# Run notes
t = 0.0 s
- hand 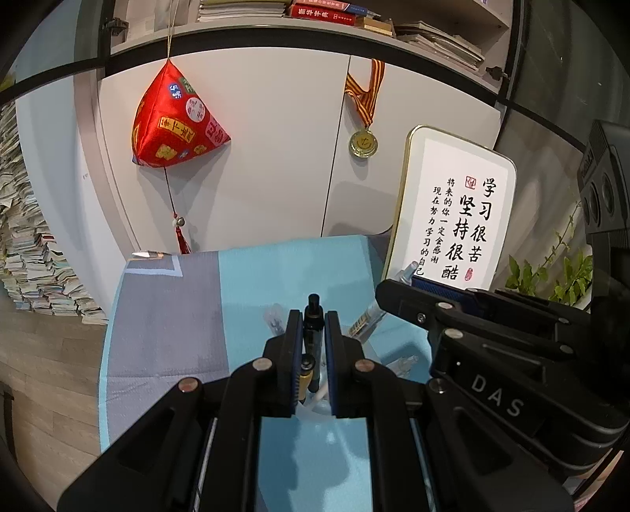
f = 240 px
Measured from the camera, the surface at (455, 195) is 27.0 centimeters away.
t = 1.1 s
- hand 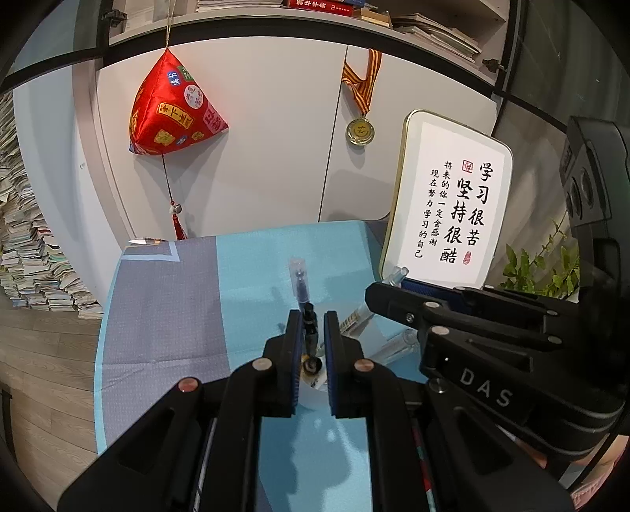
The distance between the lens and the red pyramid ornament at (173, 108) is 26.1 centimeters.
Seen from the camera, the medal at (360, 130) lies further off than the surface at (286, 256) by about 13.7 centimeters.
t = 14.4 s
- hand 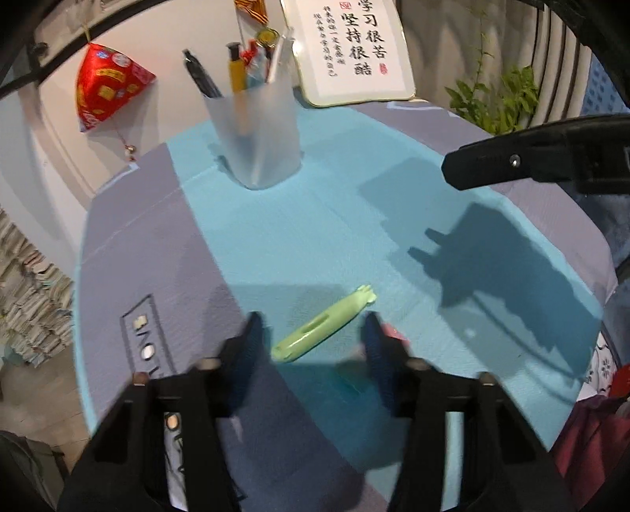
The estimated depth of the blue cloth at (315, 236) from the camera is 17.7 centimeters.
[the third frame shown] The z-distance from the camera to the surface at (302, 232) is 18.0 centimeters.
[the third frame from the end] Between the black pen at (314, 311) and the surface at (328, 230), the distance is 56.8 centimeters.
